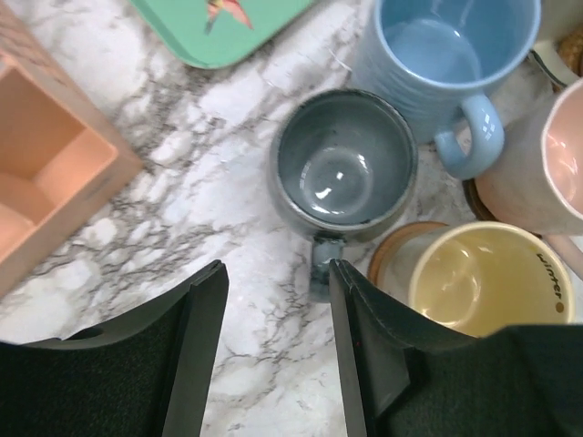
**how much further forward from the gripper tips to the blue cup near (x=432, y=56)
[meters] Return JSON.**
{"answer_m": 0.192}

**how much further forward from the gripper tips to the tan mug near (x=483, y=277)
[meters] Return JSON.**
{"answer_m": 0.047}

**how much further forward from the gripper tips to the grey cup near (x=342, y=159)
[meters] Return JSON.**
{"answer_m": 0.126}

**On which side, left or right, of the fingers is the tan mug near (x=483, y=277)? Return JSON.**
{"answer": "right"}

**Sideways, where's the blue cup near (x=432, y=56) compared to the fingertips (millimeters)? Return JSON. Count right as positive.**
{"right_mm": 115}

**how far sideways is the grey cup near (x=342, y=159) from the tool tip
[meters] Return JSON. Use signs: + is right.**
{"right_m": 0.044}

